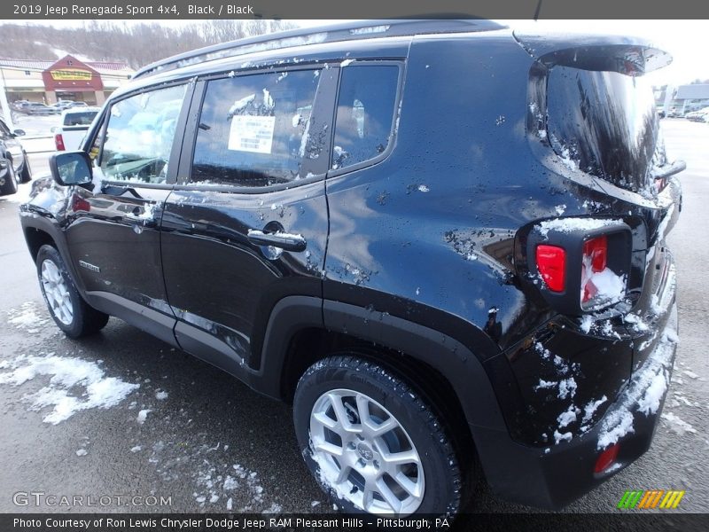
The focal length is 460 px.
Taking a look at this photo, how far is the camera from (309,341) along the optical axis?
211cm

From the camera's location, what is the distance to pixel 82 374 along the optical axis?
3.25 meters

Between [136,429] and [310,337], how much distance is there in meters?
1.37

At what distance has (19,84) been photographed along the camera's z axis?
6275 cm

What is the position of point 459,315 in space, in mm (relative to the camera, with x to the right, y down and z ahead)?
(337, 158, 1470)

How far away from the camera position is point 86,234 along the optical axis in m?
3.11

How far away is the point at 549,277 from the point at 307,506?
1550 millimetres

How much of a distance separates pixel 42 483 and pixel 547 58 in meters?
2.94

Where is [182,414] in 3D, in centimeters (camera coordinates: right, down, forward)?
(-106, 91, 280)

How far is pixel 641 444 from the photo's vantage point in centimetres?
164

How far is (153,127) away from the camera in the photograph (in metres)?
2.74

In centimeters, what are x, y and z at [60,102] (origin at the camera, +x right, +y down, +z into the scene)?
(-3916, -2179, 6103)

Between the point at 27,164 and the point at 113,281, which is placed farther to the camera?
the point at 27,164

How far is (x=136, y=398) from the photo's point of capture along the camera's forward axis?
297 centimetres

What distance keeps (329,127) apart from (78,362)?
9.21ft

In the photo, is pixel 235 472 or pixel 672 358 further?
pixel 235 472

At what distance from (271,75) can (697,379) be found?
3.17m

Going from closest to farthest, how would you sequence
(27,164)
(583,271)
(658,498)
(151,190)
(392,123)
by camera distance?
(583,271), (392,123), (658,498), (151,190), (27,164)

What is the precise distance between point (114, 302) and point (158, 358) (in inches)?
24.2

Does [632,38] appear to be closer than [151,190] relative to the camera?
Yes

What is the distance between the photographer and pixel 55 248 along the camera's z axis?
11.9 ft

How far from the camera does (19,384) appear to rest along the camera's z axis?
10.4 ft

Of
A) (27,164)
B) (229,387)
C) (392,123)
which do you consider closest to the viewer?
(392,123)
